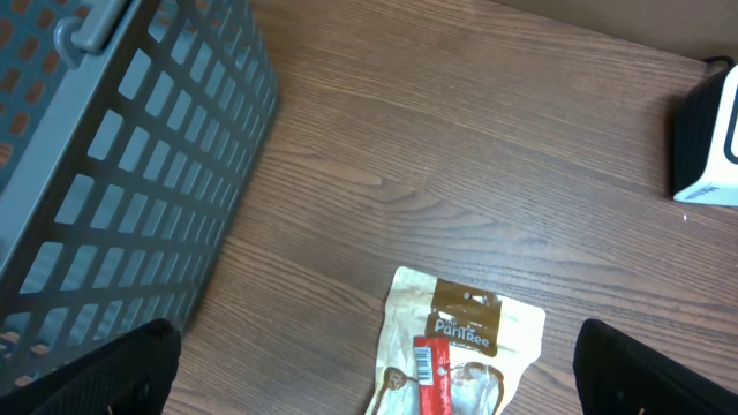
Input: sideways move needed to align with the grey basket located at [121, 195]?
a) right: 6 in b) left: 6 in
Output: b)
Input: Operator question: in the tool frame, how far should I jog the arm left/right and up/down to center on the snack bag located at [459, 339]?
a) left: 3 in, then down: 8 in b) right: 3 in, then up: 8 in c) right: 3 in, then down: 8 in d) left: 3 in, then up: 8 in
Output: c)
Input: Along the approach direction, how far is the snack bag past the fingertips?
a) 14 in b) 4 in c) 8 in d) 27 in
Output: c)
